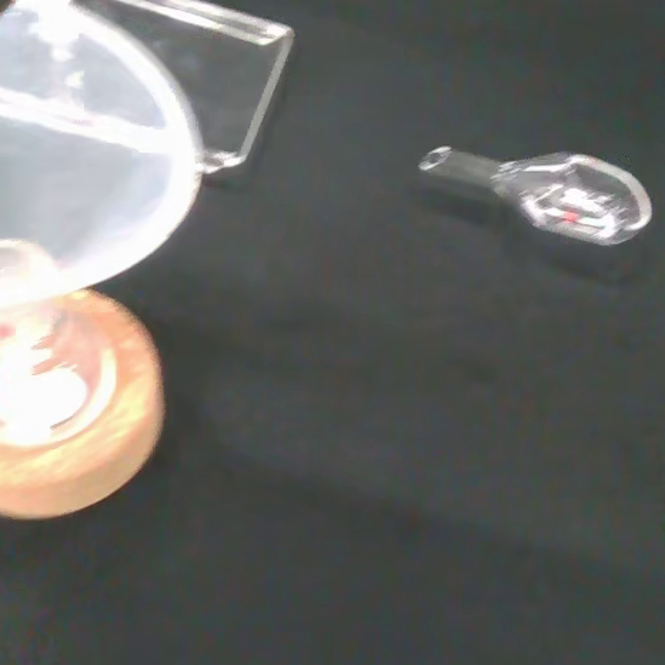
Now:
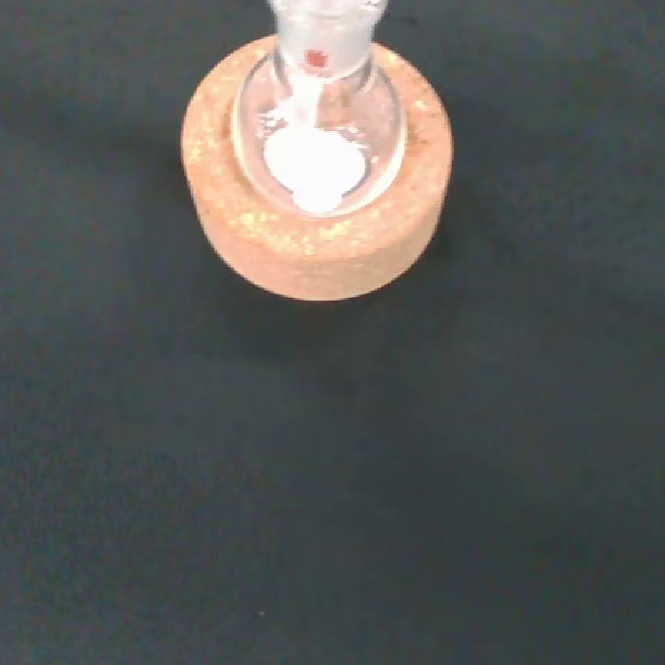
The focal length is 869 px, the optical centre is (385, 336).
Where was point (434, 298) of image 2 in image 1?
[152, 506]
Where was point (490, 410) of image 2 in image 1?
[199, 605]
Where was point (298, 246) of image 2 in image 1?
[11, 474]
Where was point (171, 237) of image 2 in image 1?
out of view
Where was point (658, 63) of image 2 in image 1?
[351, 291]
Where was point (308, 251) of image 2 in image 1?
[20, 478]
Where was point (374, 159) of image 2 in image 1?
[79, 396]
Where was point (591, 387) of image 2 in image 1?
[290, 575]
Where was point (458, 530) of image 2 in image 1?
out of view
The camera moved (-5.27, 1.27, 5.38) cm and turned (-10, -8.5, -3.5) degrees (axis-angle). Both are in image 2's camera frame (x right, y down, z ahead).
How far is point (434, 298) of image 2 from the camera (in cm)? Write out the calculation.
Same point in image 1: (152, 506)
Lens distortion: small
Without the rotation = (152, 506) rotated by (10, 8.5, 3.5) degrees = (284, 340)
Parallax in x = 284 - 434 = -150 px
Pixels from centre = 284 - 385 = -101 px
Depth = (focal length * move right - pixels from centre * move ahead) / parallax = (869 * (-5.27) - (-101) * 5.38) / (-150) = (-4579.63 - (-543.38)) / (-150) = -4036.25 / (-150) = 26.9 cm
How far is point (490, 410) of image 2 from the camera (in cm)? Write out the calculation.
Same point in image 1: (199, 605)
Lens distortion: small
Without the rotation = (199, 605) rotated by (10, 8.5, 3.5) degrees = (324, 435)
Parallax in x = 324 - 490 = -166 px
Pixels from centre = 324 - 385 = -61 px
Depth = (focal length * move right - pixels from centre * move ahead) / parallax = (869 * (-5.27) - (-61) * 5.38) / (-166) = (-4579.63 - (-328.18)) / (-166) = -4251.45 / (-166) = 25.6 cm
